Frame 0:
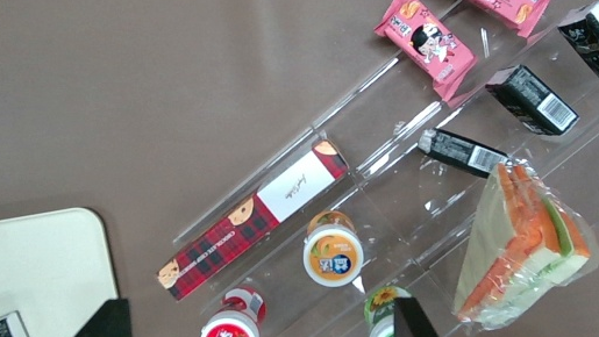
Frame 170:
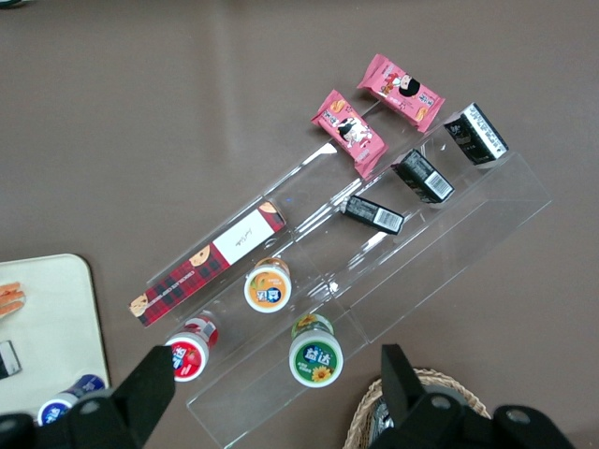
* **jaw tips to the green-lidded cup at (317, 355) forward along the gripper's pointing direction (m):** 0.197
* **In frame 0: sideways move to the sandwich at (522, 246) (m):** 0.174 right
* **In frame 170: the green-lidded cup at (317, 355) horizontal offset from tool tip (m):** 0.022 right
